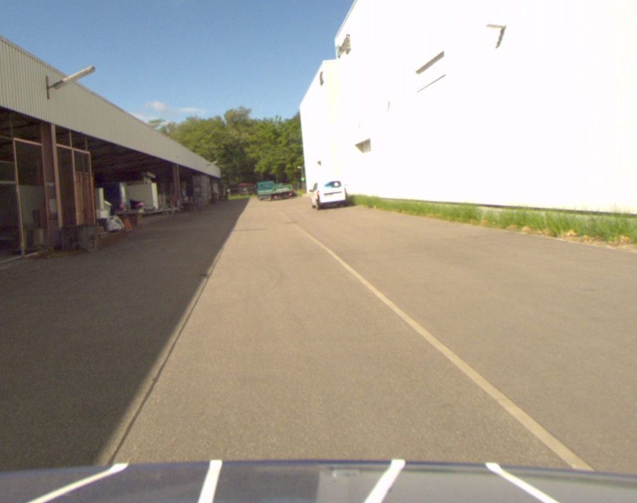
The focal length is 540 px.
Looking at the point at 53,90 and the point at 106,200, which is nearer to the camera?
the point at 53,90

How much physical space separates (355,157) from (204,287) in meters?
37.9

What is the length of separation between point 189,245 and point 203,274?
5997 millimetres

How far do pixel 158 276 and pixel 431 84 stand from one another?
1924cm

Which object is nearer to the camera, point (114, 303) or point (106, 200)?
point (114, 303)

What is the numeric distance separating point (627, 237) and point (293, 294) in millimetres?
5600

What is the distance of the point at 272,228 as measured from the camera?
75.3 ft

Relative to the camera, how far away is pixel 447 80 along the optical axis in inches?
923

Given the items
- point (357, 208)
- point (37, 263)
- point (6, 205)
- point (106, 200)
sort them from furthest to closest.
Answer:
point (357, 208) → point (106, 200) → point (6, 205) → point (37, 263)

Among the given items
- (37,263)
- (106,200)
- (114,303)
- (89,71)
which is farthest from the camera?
(106,200)

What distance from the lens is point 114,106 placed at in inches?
854

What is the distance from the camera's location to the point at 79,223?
56.0 ft

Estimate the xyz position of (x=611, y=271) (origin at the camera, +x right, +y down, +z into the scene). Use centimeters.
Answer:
(415, 23, 903)

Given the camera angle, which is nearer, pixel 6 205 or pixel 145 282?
pixel 145 282

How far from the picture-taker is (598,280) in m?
8.51

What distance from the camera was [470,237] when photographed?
47.2 ft

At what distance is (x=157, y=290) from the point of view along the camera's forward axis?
29.8 ft

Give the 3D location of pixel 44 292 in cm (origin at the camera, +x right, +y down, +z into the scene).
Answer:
(-503, 77, 915)

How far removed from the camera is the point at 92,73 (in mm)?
14350

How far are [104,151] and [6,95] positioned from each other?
27.4 metres

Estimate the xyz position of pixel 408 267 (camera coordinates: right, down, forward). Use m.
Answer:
(1.53, 0.25, 10.80)

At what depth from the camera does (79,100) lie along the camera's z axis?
17031 mm

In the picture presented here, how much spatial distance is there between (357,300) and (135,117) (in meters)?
21.3
